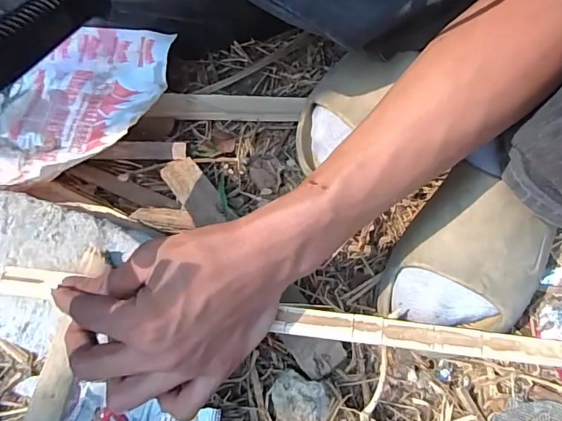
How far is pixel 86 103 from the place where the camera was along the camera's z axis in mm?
455

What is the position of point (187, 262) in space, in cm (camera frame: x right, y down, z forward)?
(-5.0, 3.0, 25.7)

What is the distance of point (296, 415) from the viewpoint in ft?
1.005

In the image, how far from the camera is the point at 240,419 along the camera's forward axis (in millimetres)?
335

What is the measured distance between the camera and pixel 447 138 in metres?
0.246

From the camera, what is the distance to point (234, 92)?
0.490 meters

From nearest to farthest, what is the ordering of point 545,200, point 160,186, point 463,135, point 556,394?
1. point 463,135
2. point 545,200
3. point 556,394
4. point 160,186

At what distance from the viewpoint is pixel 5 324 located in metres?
0.327

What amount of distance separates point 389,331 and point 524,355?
95 mm

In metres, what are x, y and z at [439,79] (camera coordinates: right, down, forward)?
(0.095, -0.078, 0.250)

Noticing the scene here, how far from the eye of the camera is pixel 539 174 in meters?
0.251

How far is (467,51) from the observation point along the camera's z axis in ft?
0.800

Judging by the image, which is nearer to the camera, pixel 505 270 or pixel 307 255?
pixel 307 255

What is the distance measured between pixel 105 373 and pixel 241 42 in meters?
0.372

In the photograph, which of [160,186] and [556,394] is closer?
[556,394]

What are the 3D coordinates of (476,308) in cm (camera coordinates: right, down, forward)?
(14.9, 7.5, 31.5)

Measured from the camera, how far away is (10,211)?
356mm

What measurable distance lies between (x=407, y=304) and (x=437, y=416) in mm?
89

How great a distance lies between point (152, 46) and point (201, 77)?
0.061 meters

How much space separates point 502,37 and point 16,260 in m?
0.352

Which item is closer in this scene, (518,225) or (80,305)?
(80,305)

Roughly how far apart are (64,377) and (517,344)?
0.300m

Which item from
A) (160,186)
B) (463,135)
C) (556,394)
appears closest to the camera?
(463,135)
